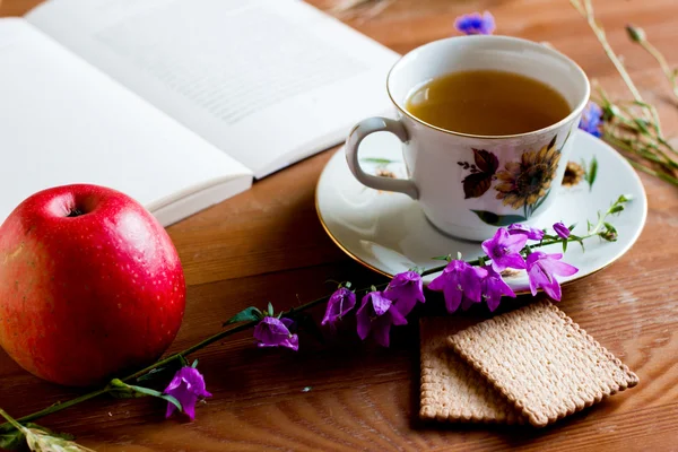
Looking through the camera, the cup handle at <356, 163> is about 47.7 cm away.
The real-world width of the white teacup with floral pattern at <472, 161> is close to 8.5 cm.
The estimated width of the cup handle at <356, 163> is 2.6 cm.
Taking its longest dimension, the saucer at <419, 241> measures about 14.3 cm.
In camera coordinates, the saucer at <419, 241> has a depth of 48.6 cm.
